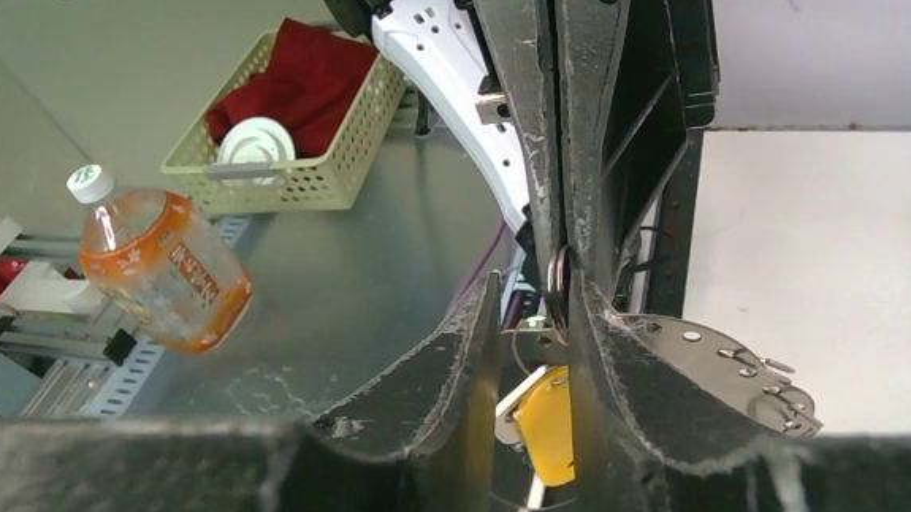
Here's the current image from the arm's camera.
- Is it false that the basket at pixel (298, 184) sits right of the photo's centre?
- yes
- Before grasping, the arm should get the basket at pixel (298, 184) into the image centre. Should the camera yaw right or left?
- left
